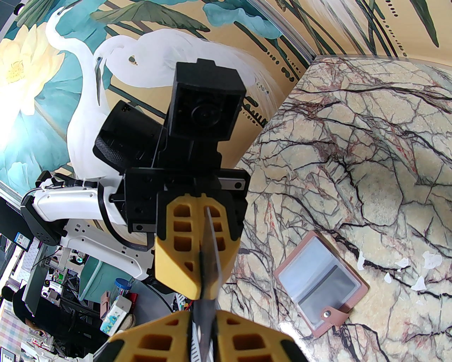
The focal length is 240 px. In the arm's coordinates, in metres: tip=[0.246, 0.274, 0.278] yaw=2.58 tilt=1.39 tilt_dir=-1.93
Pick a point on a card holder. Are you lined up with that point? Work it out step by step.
Card holder: pixel (335, 312)
Going straight down, the gripper lands at: (360, 322)
Gap right in the image ≈ -0.028 m
Gap up in the image ≈ 0.027 m
Image right, in the arm's axes = (cos(yaw), sin(yaw)) = (cos(2.58), sin(2.58)) = (-0.846, 0.533)
Image up, in the arm's axes = (-sin(yaw), cos(yaw)) = (-0.533, -0.846)
Move = gap right × image right + gap up × image up = -0.028 × (-0.846, 0.533) + 0.027 × (-0.533, -0.846) = (0.009, -0.038) m
Target = tip + move = (0.246, 0.274) + (0.009, -0.038) = (0.255, 0.236) m
Length of the move = √(0.009² + (-0.038)²) = 0.039 m
Lined up (within 0.02 m)? 0.039 ≥ 0.02, so no
